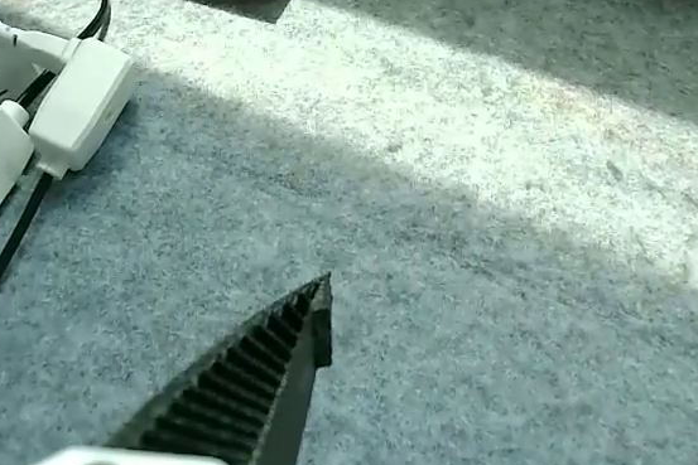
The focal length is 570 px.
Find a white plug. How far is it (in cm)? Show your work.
Pixel: (80, 109)
Edge pixels: (43, 170), (116, 49)
Size in pixels = √((116 - 43)² + (170 - 49)²) = 141 px
Actual size ≈ 5.4 cm
Depth = focal length · actual size / size in pixels = 570 · 5.4 / 141 = 21.8 cm
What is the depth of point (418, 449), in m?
0.190
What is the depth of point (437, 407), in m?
0.196
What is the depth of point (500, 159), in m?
0.251
